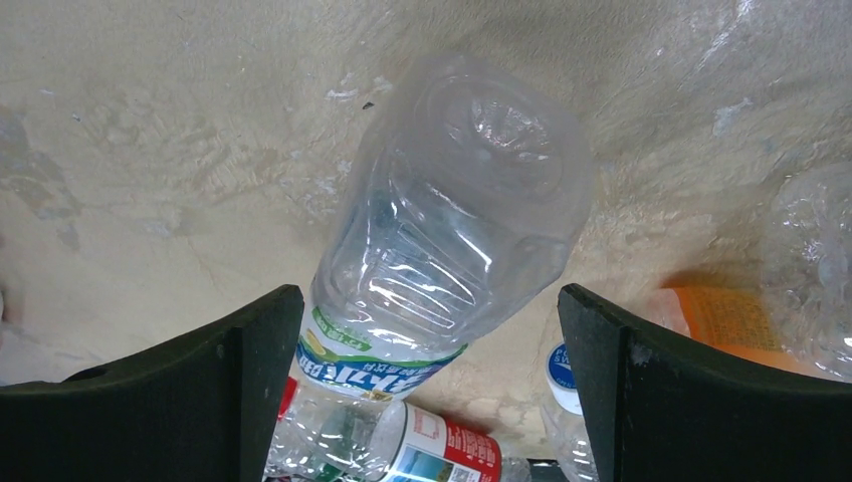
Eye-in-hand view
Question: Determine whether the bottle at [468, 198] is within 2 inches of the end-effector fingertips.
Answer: yes

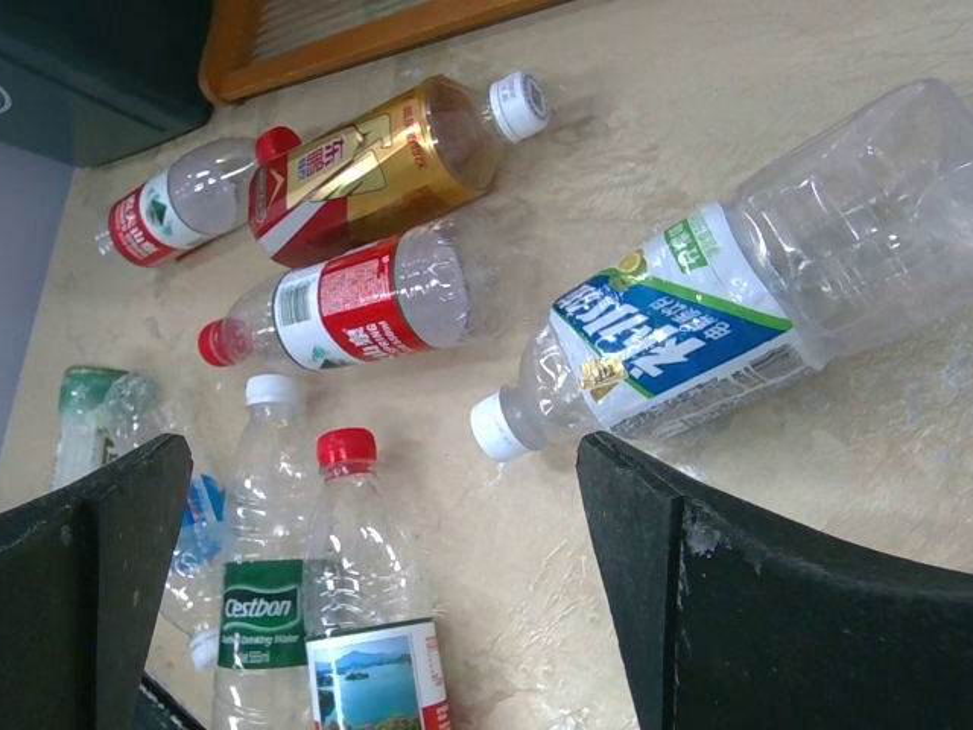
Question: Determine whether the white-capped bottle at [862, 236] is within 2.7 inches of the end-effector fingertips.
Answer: no

